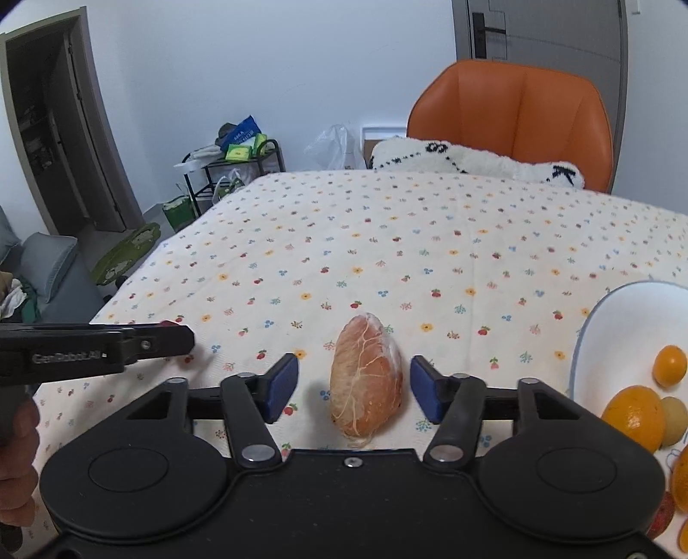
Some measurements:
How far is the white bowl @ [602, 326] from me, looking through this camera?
0.135 m

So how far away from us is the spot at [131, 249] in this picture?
1.954 m

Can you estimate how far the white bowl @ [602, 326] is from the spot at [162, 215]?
2.745 m

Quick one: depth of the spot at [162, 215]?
2.228 m

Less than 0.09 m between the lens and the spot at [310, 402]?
No

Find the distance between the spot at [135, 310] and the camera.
0.247 m

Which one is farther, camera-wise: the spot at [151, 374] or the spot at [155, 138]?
The spot at [155, 138]

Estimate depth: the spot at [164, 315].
0.236 m

